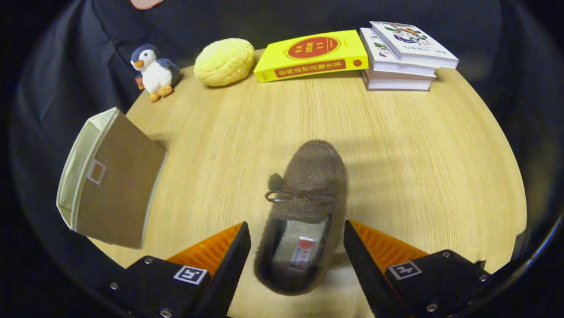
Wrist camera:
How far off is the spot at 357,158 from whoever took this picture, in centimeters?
About 28.6 centimeters.
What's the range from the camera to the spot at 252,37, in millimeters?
About 566 millimeters.
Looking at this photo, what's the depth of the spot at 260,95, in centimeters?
About 41.6 centimeters.
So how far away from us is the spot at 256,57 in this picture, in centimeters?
About 50.3 centimeters.
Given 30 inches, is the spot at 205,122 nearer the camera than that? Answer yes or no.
Yes.
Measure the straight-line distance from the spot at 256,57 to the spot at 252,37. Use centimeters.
About 16.6 centimeters.
